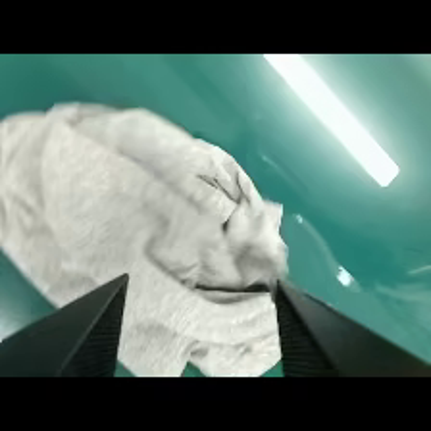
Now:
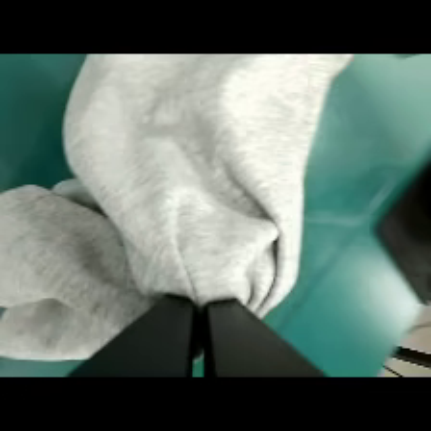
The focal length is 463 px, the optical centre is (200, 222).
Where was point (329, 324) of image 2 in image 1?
out of view
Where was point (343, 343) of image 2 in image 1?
out of view
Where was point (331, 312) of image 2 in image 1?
out of view
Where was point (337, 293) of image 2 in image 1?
out of view
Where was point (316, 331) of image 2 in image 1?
out of view
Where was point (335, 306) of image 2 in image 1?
out of view
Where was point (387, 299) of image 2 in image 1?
out of view
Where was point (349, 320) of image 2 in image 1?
out of view
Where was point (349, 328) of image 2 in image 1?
out of view
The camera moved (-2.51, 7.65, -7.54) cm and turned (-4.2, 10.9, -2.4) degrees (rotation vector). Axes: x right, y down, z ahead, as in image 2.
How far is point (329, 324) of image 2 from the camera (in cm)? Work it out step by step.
Same point in image 1: out of view, so can't triangulate
Depth by eye ≈ 60.6 cm
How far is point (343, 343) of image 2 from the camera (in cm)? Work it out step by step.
Same point in image 1: out of view, so can't triangulate
Depth by eye ≈ 61.5 cm
